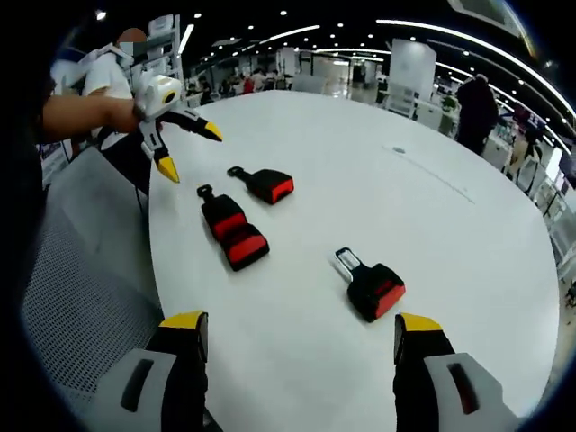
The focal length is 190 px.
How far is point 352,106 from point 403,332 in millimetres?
1080

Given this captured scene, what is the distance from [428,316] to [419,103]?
3.109 m

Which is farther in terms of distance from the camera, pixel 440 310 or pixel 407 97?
pixel 407 97

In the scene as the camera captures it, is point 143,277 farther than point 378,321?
Yes

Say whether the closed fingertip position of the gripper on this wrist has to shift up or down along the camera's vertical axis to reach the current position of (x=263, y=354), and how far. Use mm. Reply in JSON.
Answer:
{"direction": "down", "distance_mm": 61}

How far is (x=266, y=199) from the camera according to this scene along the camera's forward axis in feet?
0.960

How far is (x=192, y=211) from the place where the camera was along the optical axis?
0.962 feet

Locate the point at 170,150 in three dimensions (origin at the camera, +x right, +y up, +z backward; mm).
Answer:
(-422, 250, -522)

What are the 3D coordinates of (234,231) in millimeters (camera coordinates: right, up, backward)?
(-72, -10, -222)

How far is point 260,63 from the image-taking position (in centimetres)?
382.1

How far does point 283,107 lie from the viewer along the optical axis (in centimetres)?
81.8

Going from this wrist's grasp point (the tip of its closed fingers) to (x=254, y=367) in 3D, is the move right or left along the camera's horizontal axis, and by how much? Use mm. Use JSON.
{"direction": "left", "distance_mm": 41}

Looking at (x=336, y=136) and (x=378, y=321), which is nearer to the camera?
(x=378, y=321)

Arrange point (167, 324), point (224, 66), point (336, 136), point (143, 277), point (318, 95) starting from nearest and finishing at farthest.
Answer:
point (167, 324) → point (143, 277) → point (336, 136) → point (318, 95) → point (224, 66)

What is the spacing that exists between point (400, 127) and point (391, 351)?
31.84 inches

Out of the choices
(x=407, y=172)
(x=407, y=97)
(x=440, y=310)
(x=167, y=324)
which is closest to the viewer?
(x=167, y=324)

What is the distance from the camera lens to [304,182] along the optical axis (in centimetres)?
33.6

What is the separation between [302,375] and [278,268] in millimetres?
122

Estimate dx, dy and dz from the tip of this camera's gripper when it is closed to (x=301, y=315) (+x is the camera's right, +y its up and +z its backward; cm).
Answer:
(0.3, -3.0, -5.2)

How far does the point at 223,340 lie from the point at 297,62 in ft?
19.036

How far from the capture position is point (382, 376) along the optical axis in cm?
12.4

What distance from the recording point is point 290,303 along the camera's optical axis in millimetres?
187

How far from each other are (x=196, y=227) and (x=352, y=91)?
544.3 centimetres

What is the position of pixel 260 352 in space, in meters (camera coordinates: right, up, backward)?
(-0.032, -0.122, -0.150)

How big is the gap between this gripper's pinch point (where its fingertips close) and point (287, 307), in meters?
0.064

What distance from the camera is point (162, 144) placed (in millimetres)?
248

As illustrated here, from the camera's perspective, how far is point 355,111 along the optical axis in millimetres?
782
